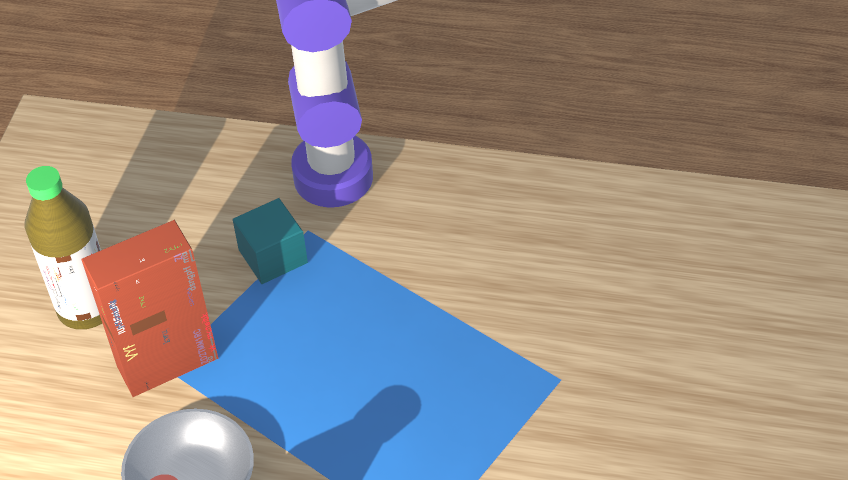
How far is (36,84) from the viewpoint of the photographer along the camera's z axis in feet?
8.85

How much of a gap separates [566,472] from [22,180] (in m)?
0.67

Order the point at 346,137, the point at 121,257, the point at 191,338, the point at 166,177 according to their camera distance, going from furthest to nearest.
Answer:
the point at 166,177
the point at 346,137
the point at 191,338
the point at 121,257

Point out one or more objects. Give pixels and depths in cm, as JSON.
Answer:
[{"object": "cube", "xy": [270, 240], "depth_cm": 146.0}, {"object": "bottle", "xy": [62, 247], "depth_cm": 136.6}]

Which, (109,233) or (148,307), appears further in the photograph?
(109,233)

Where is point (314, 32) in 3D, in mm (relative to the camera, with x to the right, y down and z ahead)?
(-101, -191, 1369)

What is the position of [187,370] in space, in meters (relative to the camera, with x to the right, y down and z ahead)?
(-0.226, 0.125, 1.423)

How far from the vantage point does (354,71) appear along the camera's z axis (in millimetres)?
2693

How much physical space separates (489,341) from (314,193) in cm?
24.9

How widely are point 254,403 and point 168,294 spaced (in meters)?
0.14

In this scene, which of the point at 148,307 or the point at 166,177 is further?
the point at 166,177

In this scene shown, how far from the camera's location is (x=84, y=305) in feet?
4.71

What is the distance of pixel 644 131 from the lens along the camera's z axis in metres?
2.58

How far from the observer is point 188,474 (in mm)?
1351

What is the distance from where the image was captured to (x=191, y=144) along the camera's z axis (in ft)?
5.31

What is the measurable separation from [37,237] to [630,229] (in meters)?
0.59

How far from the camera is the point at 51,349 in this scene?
1.45 metres

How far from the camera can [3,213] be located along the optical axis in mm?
1563
